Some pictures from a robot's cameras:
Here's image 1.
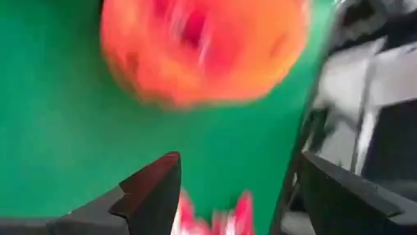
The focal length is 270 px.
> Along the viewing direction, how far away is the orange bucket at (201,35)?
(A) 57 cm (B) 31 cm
(B)
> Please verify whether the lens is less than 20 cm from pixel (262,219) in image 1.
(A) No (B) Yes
(A)
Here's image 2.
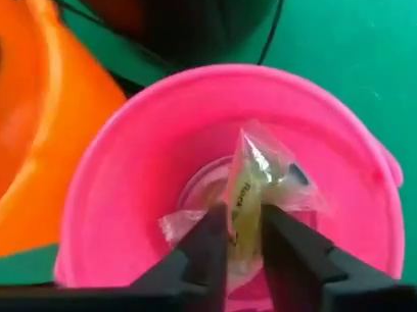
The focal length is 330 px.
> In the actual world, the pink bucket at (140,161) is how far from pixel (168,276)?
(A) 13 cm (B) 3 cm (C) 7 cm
(A)
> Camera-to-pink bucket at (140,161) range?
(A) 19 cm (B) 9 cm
(A)
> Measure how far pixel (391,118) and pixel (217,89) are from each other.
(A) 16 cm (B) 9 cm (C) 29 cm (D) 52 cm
(A)
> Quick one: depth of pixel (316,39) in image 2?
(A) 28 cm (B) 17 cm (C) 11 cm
(A)
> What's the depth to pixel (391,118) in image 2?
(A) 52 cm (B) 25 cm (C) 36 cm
(B)
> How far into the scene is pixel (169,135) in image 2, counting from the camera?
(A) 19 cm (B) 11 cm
(A)
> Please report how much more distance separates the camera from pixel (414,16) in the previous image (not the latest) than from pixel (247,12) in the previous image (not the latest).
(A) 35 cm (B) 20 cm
(A)
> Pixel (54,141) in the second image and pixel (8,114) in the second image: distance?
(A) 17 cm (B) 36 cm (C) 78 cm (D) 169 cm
(A)
